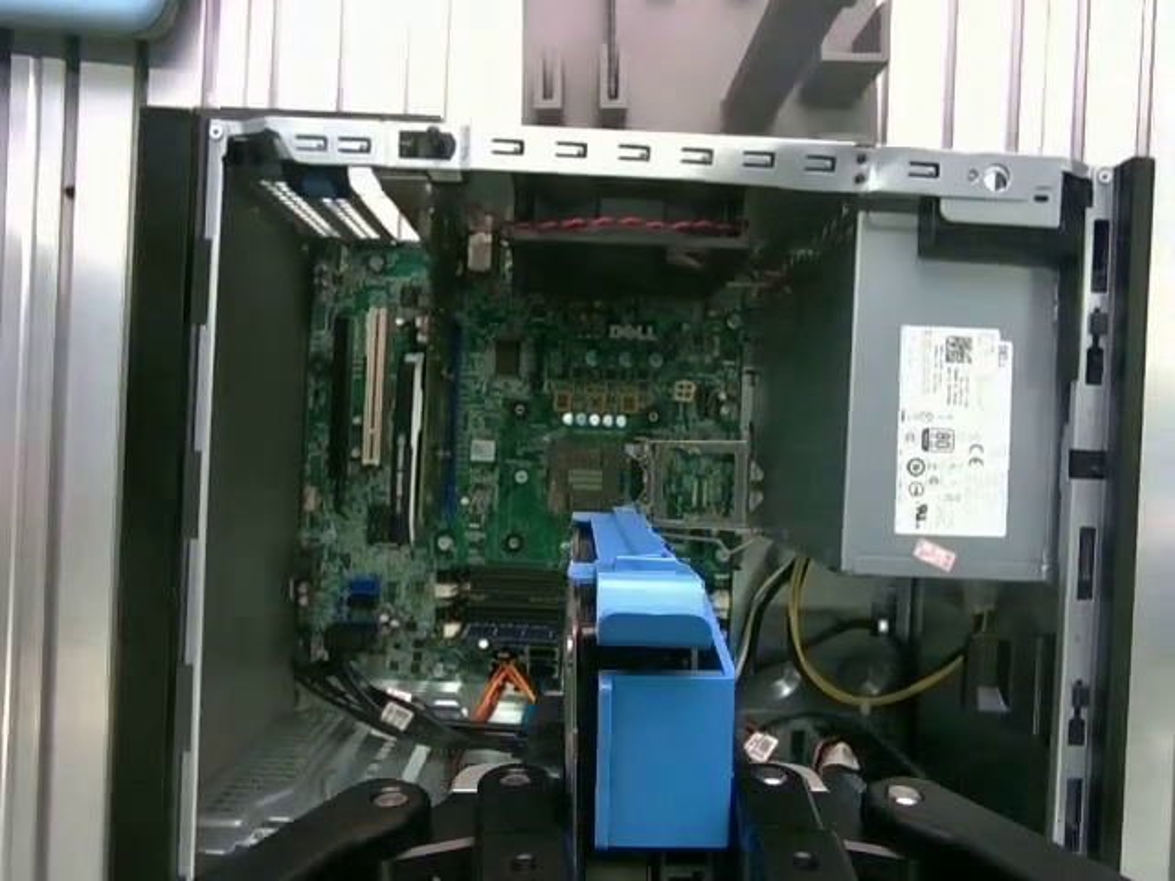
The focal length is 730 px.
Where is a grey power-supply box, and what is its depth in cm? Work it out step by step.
Location: (907, 366)
Edge pixels: (902, 576), (913, 214)
Apparent size = sqrt((913 - 902)^2 + (576 - 214)^2) = 362 px
Physical size ≈ 13.5 cm
Depth = focal length * physical size / apparent size = 730 * 13.5 / 362 = 27.2 cm
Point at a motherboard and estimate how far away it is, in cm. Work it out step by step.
Location: (483, 408)
Edge pixels: (308, 452), (747, 480)
Apparent size = sqrt((747 - 308)^2 + (480 - 452)^2) = 440 px
Physical size ≈ 24.3 cm
Depth = focal length * physical size / apparent size = 730 * 24.3 / 440 = 40.3 cm
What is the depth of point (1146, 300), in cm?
25.7
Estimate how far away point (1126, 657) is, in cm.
25.6
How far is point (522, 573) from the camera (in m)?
0.404
